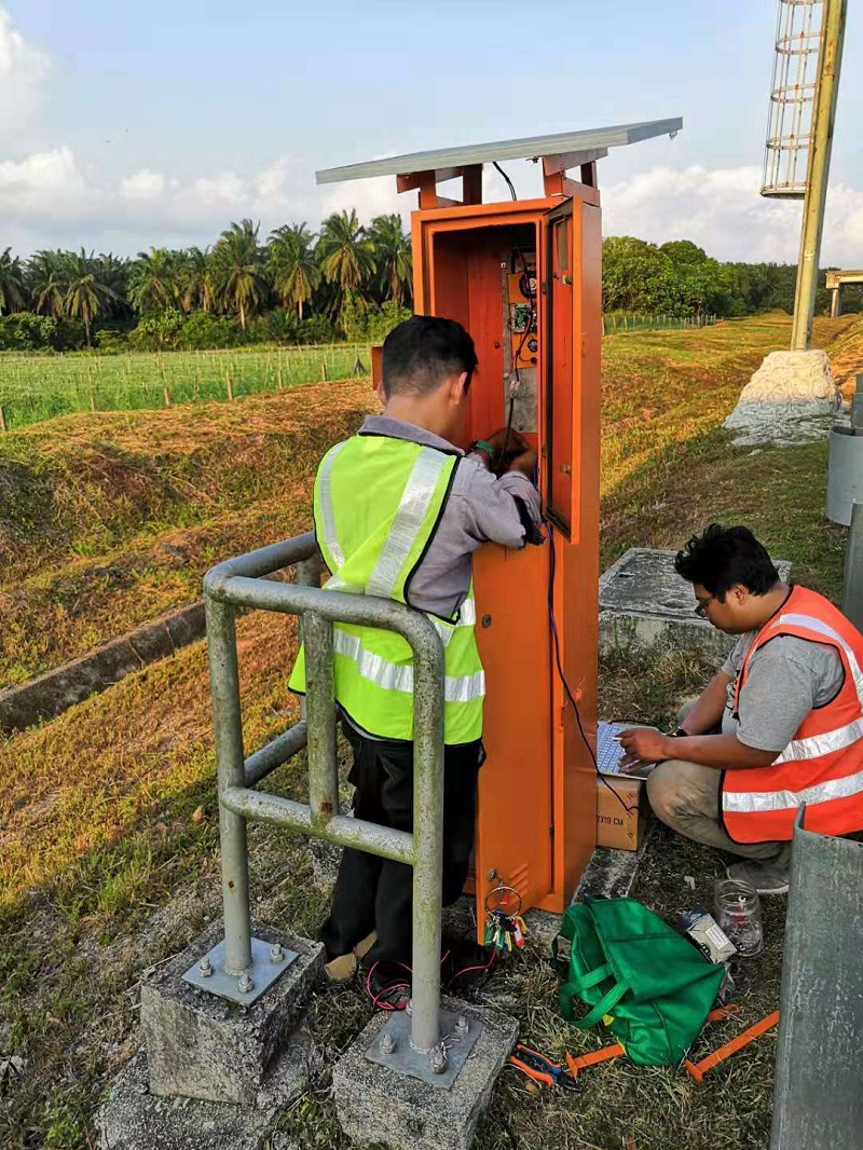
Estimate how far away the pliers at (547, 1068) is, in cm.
244.9
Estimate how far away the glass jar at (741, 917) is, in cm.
290.8
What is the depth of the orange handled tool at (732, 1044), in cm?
251.0
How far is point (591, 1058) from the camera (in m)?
2.488
